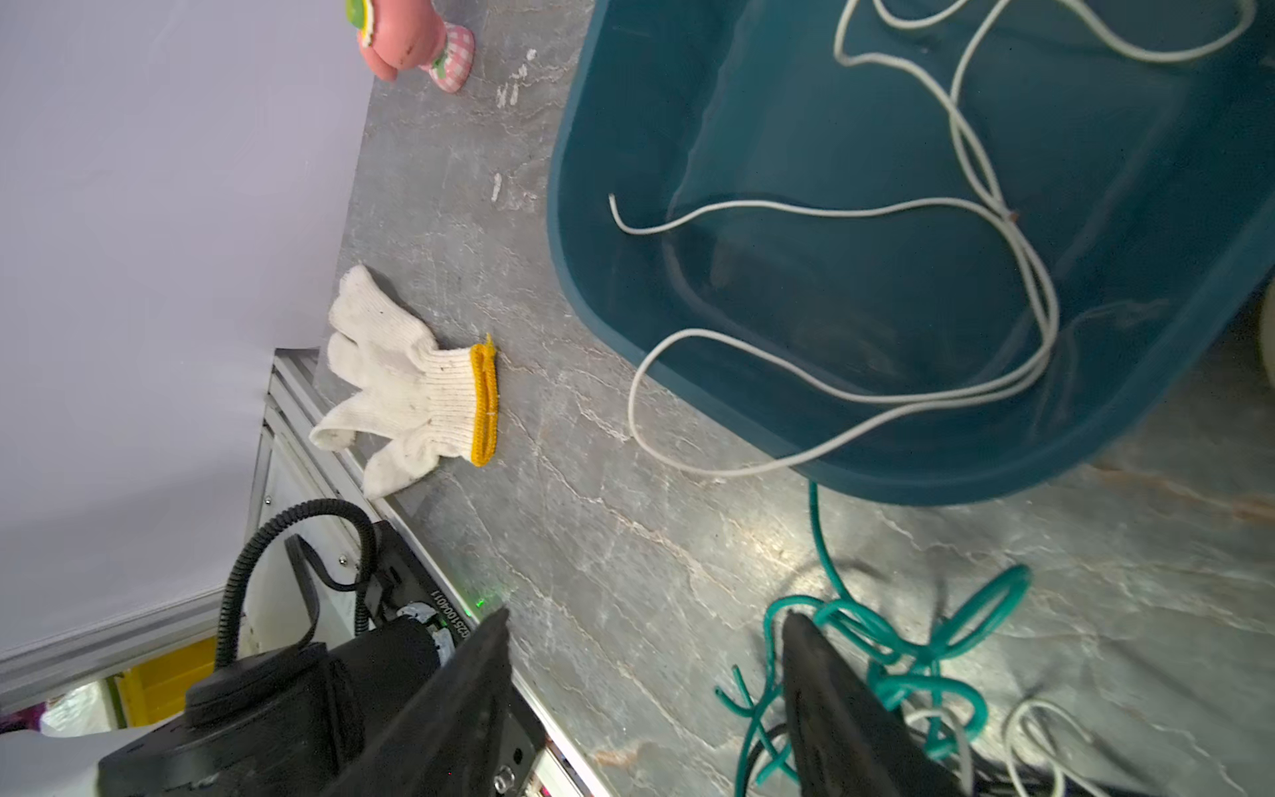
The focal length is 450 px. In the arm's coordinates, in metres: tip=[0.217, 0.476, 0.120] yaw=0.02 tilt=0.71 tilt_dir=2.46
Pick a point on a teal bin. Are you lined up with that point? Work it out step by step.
Teal bin: at (714, 106)
Spot straight below the gripper: (782, 507)
Offset right in the image ≈ -0.026 m
Offset up in the image ≈ 0.155 m
Image right, in the arm's axes = (cos(yaw), sin(yaw)) = (cos(0.02), sin(0.02)) = (1.000, 0.020)
Image up, in the arm's axes = (-sin(yaw), cos(yaw)) = (-0.020, 1.000)
Move = offset right × image right + offset up × image up = -0.026 × (1.000, 0.020) + 0.155 × (-0.020, 1.000) = (-0.029, 0.154) m
Target = tip + move = (0.217, 0.476) + (-0.029, 0.154) = (0.188, 0.630) m
Length of the move = √((-0.029)² + 0.154²) = 0.157 m
Lined up (within 0.02 m)? 0.157 ≥ 0.02, so no
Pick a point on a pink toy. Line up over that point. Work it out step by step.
Pink toy: at (405, 34)
Spot straight below the gripper: (782, 507)
Offset right in the image ≈ -0.191 m
Offset up in the image ≈ 0.223 m
Image right, in the arm's axes = (cos(yaw), sin(yaw)) = (cos(0.02), sin(0.02)) = (1.000, 0.020)
Image up, in the arm's axes = (-sin(yaw), cos(yaw)) = (-0.020, 1.000)
Move = offset right × image right + offset up × image up = -0.191 × (1.000, 0.020) + 0.223 × (-0.020, 1.000) = (-0.195, 0.219) m
Target = tip + move = (0.217, 0.476) + (-0.195, 0.219) = (0.022, 0.695) m
Length of the move = √((-0.195)² + 0.219²) = 0.293 m
Lined up already (within 0.02 m)? 0.293 ≥ 0.02, so no
